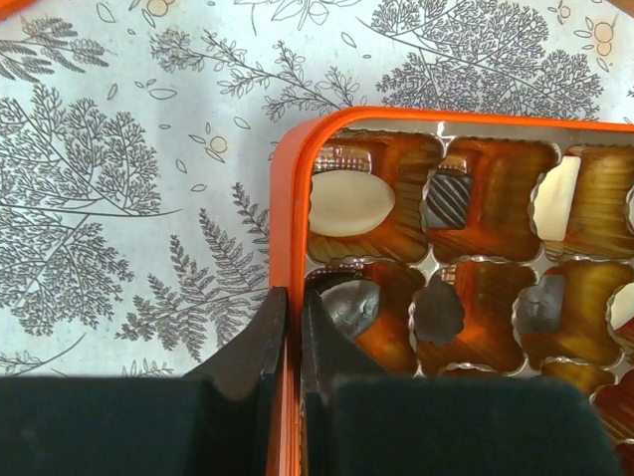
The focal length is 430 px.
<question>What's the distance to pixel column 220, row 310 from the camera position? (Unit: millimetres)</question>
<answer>Approx. 201 mm.</answer>
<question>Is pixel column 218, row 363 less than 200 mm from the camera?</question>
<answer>Yes.</answer>
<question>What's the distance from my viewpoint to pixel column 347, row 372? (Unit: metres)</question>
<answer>Approx. 0.078 m.</answer>
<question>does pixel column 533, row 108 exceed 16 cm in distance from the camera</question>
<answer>Yes.</answer>
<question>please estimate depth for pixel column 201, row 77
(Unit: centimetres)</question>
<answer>Approx. 18.6 cm.</answer>
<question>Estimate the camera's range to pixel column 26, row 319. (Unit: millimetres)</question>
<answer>Approx. 184 mm.</answer>
